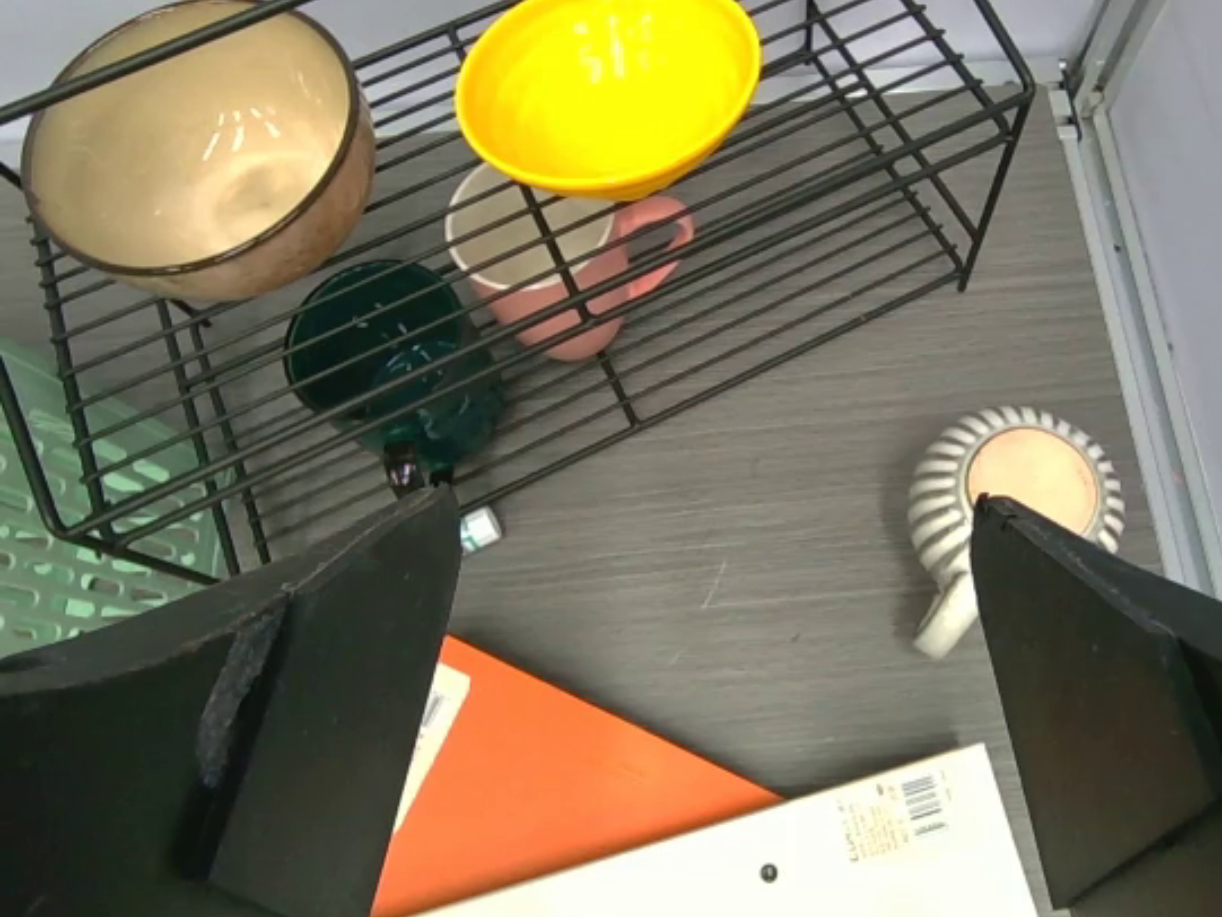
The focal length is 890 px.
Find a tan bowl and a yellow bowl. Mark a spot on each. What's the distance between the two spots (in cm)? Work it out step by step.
Tan bowl: pixel (204, 177), depth ≈ 38.5 cm
Yellow bowl: pixel (611, 80), depth ≈ 39.9 cm
Offset across the image ≈ 18.3 cm
Depth offset = 39.9 - 38.5 = 1.4 cm
Total distance = √(offset across the image² + depth offset²) = √(18.3² + 1.4²) = 18.4 cm
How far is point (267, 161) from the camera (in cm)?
39.2
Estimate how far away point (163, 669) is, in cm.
7.3
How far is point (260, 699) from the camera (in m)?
0.087
